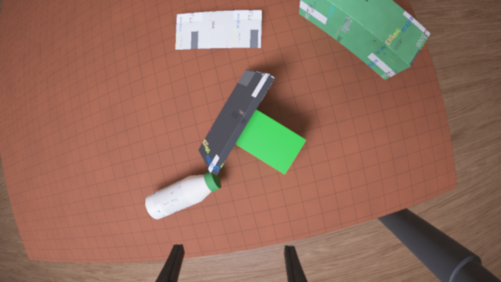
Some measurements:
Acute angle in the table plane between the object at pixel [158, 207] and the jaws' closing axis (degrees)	25
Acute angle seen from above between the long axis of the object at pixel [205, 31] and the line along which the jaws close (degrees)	3
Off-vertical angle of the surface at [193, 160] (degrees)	90
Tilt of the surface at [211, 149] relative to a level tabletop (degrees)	55
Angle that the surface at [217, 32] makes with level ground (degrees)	11
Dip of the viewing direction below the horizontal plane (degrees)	82
